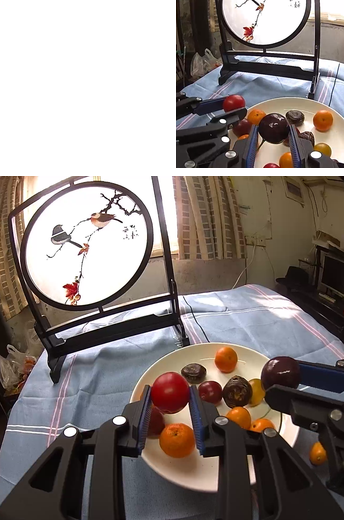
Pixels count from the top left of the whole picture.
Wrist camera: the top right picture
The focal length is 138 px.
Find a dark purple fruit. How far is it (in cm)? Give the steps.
Pixel: (274, 127)
Opposite edges: (265, 115), (283, 141)
Apparent size = √((283 − 265)² + (141 − 115)²) = 32 px
Physical size ≈ 2.8 cm
Distance = focal length × physical size / apparent size = 138 × 2.8 / 32 = 12.1 cm
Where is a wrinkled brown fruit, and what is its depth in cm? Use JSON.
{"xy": [294, 117], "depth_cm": 29.0}
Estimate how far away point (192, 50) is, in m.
1.457
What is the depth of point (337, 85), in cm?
42.9
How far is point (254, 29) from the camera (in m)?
0.400
